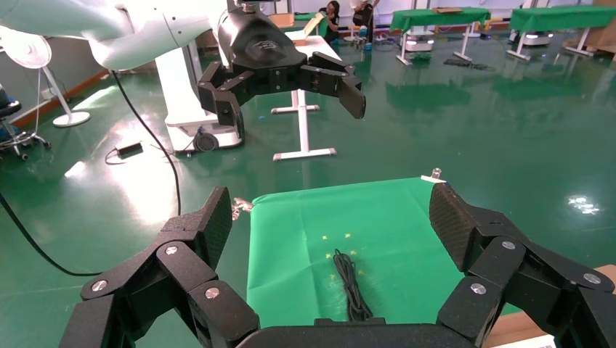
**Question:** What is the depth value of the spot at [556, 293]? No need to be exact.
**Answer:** about 9 centimetres

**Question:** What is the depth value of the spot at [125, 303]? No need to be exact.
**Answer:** about 9 centimetres

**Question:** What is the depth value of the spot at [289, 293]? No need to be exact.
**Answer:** about 68 centimetres

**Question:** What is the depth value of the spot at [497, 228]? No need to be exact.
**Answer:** about 11 centimetres

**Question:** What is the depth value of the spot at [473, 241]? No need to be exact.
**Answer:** about 11 centimetres

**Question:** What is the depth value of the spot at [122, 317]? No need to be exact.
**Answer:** about 8 centimetres

